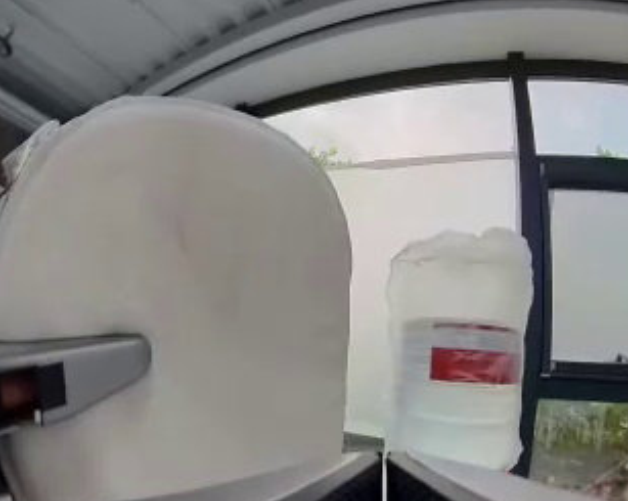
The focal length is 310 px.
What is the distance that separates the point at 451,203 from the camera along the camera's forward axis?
3.772 feet

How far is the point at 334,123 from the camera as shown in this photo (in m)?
1.639

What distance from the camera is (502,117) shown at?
3.833 feet

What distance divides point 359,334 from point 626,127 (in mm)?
1439

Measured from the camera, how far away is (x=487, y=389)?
37.3 cm

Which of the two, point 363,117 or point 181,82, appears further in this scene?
point 181,82

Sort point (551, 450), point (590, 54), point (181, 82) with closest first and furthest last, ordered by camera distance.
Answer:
point (551, 450)
point (590, 54)
point (181, 82)

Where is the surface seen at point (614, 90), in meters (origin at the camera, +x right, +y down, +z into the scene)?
(1.268, -0.798, 0.936)

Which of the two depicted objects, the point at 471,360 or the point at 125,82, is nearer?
the point at 471,360

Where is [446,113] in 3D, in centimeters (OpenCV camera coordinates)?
(58.3, -65.5, 131.5)

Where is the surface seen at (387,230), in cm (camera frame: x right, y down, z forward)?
(29.8, -8.9, 125.0)

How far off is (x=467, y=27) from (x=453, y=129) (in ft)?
1.570

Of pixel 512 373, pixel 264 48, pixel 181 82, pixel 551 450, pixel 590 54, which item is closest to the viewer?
pixel 512 373

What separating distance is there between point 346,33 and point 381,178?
74.0cm

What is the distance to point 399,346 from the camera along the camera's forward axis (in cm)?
48.4

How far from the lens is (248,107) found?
6.608ft

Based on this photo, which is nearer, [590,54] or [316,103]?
[590,54]

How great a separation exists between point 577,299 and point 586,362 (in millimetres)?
234

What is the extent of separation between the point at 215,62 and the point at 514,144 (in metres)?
1.728

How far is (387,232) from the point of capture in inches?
49.05

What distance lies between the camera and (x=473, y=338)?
39.9 centimetres

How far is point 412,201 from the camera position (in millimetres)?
1241

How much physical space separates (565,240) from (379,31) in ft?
4.018
